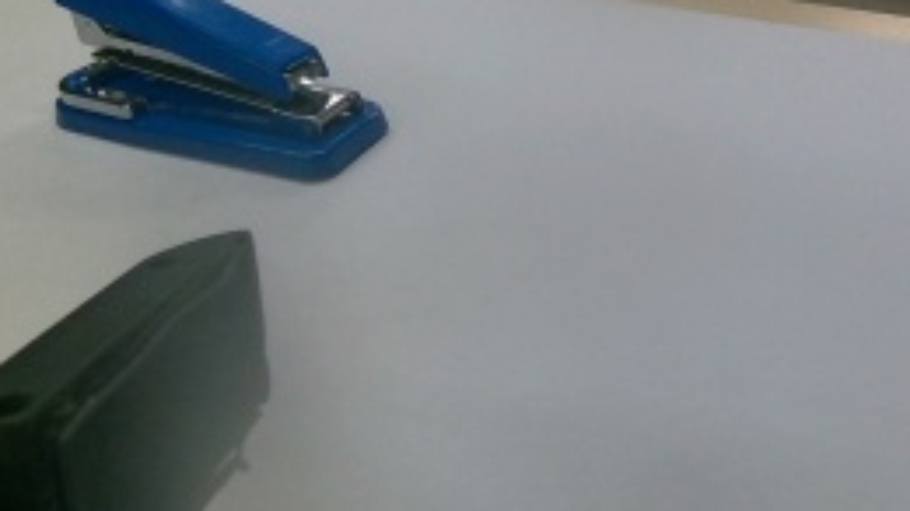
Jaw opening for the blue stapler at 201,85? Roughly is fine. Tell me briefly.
2 inches or so.

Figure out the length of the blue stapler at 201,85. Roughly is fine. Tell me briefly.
Best guess, 5 inches.

